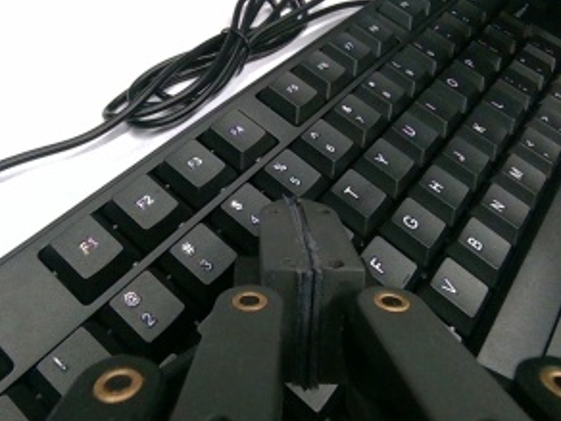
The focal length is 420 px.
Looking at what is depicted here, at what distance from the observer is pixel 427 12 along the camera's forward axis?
197mm

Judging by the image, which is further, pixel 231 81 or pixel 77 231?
pixel 231 81

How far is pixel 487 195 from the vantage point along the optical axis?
0.463 ft

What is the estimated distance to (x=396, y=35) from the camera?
0.183 m

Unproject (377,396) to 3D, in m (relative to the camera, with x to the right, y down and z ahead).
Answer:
(0.014, 0.028, 0.063)

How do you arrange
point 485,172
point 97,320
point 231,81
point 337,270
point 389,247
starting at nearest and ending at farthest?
point 337,270 < point 97,320 < point 389,247 < point 485,172 < point 231,81

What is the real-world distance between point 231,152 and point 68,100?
7.4cm

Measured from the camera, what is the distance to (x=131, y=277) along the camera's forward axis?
103mm

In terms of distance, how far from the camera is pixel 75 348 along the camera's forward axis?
90mm

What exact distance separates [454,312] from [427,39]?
12.1cm

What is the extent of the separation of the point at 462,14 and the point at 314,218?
0.161 m

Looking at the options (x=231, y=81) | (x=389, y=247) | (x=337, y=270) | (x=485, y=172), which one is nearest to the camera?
(x=337, y=270)

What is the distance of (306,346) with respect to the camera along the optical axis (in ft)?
0.259

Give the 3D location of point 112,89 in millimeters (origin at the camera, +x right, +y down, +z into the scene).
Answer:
(-67, -48, 161)

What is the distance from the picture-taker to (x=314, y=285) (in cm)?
7.7

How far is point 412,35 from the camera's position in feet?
0.612

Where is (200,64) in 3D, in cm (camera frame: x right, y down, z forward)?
(-3.3, -6.1, 17.1)

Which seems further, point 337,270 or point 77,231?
point 77,231

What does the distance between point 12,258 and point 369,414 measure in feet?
0.294

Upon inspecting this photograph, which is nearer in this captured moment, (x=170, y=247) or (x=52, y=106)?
(x=170, y=247)

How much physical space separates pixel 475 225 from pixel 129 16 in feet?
0.557

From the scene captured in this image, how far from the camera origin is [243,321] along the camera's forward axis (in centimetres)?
6.3

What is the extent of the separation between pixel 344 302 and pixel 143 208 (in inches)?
2.42
